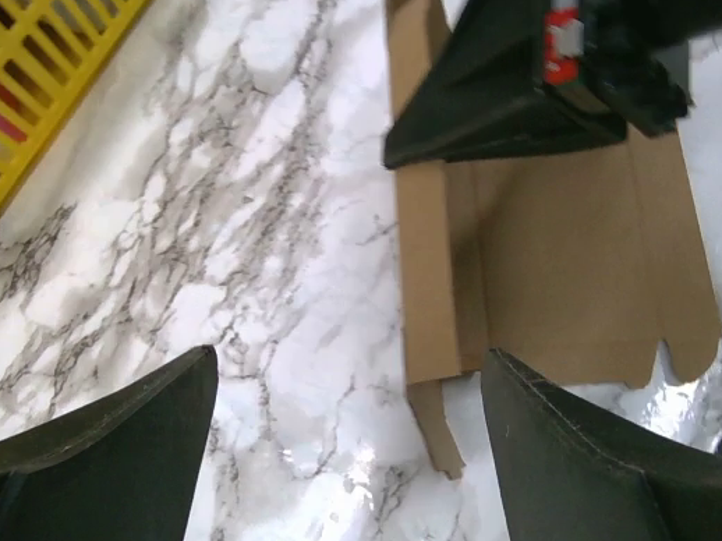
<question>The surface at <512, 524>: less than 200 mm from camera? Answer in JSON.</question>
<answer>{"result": true}</answer>
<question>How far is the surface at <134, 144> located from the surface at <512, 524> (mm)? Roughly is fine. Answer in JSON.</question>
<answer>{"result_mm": 331}</answer>
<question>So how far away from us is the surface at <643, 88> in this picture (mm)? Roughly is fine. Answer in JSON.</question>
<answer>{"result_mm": 159}</answer>
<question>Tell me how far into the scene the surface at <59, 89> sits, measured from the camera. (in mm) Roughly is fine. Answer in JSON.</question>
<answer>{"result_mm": 356}</answer>
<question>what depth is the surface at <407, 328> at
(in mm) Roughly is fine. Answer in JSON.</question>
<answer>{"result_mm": 199}</answer>
